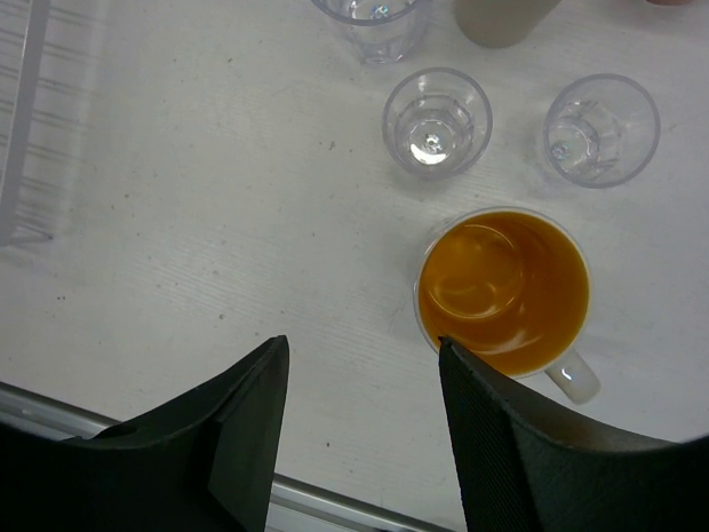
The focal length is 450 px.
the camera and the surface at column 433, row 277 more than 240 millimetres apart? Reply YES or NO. YES
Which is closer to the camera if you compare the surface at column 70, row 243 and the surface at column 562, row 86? The nearer one is the surface at column 562, row 86.
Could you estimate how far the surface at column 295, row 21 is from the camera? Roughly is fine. Looks like 330 millimetres.
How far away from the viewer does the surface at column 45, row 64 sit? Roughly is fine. Roughly 356 millimetres from the viewpoint.
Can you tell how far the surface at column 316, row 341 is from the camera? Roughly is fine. The depth is 350 millimetres.
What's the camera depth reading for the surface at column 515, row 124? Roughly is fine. The surface at column 515, row 124 sits about 318 millimetres away.
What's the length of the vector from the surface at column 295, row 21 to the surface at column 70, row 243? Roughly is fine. Best guess: 250 millimetres.
